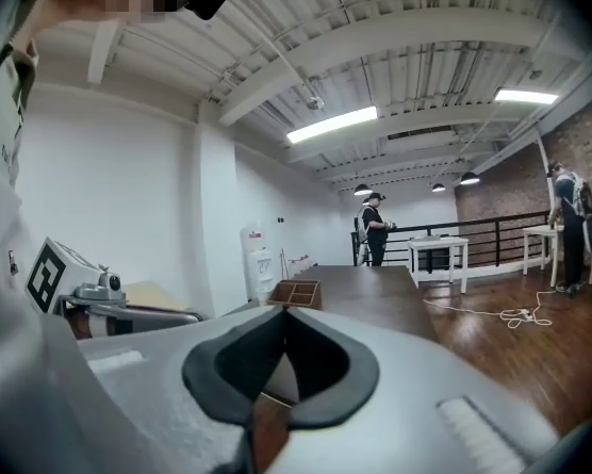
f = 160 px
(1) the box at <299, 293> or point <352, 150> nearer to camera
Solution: The box at <299, 293> sits closer.
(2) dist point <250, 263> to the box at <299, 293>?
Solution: It's about 1.63m.
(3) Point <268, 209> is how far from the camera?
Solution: It's 2.76m away.
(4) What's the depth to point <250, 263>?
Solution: Approximately 2.17m.
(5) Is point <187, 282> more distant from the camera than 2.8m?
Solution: Nope.
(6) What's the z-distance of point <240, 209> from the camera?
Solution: Estimated at 2.23m.
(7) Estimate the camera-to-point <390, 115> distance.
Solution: Point <390, 115> sits about 2.14m away.
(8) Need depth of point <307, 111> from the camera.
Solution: The camera is 2.03m from point <307, 111>.
